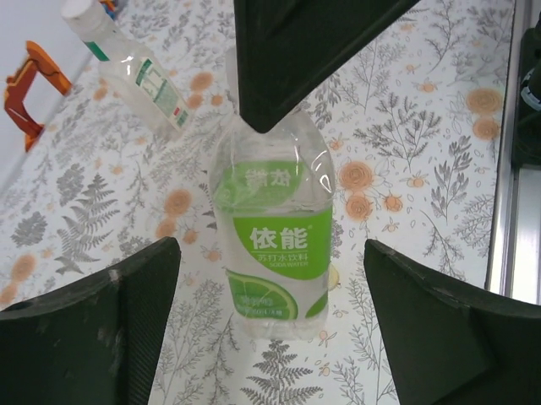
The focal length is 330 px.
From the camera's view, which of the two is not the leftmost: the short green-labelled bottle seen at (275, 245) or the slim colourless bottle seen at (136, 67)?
The short green-labelled bottle.
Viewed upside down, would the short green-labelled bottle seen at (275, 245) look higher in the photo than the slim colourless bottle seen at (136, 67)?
Yes.
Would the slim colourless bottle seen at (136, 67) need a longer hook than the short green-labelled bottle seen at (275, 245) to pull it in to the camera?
Yes.
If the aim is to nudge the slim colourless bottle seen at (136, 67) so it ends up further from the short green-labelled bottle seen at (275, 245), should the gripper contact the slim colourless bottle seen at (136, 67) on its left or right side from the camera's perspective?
Right.
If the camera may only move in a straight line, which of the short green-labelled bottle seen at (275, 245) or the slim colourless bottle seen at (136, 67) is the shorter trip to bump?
The short green-labelled bottle.
